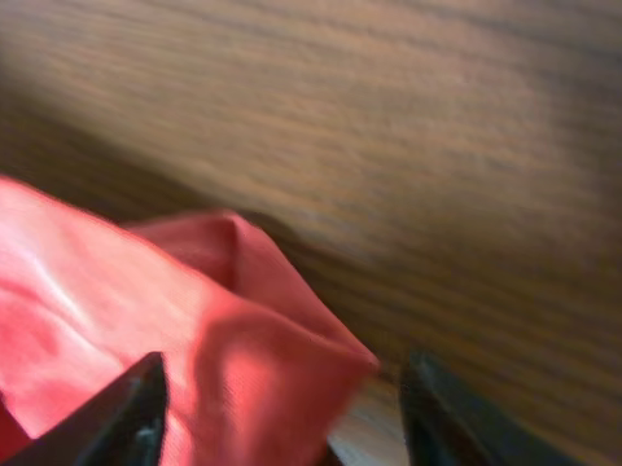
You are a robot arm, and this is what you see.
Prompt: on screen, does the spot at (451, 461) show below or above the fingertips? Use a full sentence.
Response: The spot at (451, 461) appears below the fingertips in the photo.

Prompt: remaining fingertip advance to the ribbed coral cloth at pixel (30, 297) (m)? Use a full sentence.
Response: The approach-axis offset between the TCP and the ribbed coral cloth at pixel (30, 297) is 0.056 metres.

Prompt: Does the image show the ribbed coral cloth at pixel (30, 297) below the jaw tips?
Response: No.

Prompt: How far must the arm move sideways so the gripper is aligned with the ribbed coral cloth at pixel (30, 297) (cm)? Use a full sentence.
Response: Relative to the jaws, the side-to-side position of the ribbed coral cloth at pixel (30, 297) is 9.1 centimetres left.

